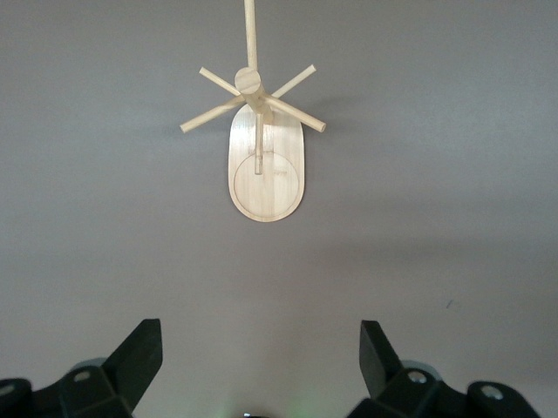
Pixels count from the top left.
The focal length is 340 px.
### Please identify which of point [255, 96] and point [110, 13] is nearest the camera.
point [255, 96]

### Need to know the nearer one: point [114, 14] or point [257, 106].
point [257, 106]

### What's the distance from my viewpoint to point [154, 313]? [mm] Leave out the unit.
665

